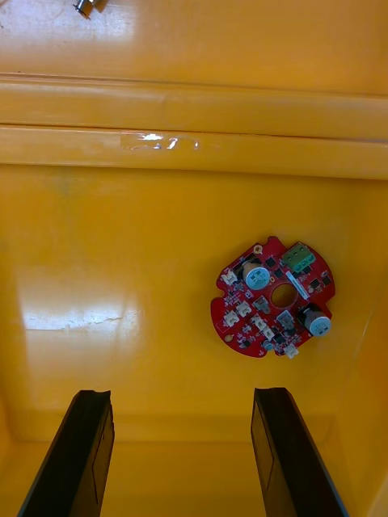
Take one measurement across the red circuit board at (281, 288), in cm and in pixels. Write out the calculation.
True size ~ 9.1 cm
Edge pixels: (227, 343), (317, 253)
Size in pixels = sqrt((317 - 227)**2 + (343 - 253)**2) = 127 px
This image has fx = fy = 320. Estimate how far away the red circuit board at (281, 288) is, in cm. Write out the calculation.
Depth = focal length * true size / size in pixels = 320 * 9.1 / 127 = 22.9 cm
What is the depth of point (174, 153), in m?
0.127
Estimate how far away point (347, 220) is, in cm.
20.9
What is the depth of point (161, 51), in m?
0.167
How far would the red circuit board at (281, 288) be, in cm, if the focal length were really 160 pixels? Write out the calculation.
Depth = focal length * true size / size in pixels = 160 * 9.1 / 127 = 11.5 cm
